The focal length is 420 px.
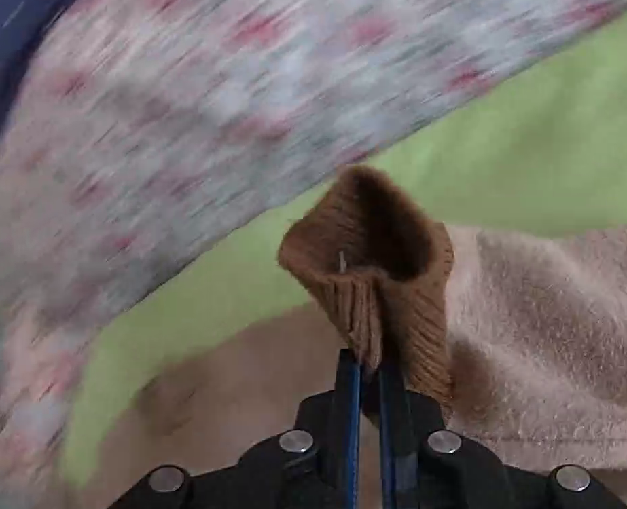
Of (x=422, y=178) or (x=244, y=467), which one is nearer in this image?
(x=244, y=467)

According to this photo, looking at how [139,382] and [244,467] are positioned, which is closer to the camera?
[244,467]

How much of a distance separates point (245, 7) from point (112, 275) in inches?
17.92

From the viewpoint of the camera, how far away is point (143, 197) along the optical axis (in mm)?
508

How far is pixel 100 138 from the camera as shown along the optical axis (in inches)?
17.49

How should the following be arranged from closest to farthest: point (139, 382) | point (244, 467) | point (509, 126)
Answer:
point (244, 467) → point (509, 126) → point (139, 382)

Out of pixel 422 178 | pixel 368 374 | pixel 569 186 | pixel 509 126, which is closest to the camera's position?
pixel 368 374

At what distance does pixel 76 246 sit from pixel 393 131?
484 mm

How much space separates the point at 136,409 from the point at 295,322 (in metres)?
0.279

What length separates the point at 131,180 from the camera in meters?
0.487

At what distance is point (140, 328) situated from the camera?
1.960ft

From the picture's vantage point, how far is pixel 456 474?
0.221 ft

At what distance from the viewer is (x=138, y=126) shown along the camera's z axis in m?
0.432

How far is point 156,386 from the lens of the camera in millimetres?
477

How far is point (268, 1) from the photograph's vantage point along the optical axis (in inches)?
13.67

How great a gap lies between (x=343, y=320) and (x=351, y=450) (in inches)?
1.69

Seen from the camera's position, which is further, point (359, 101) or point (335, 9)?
point (359, 101)

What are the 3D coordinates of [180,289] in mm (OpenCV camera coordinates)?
(-186, 48, 562)

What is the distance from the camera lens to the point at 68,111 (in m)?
0.430

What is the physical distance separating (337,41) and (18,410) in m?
0.817

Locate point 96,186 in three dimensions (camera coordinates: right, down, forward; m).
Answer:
(-0.286, -0.086, 0.491)

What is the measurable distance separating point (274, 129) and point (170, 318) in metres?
0.290

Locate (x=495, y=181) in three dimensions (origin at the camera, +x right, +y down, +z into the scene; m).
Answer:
(0.141, -0.058, 0.303)
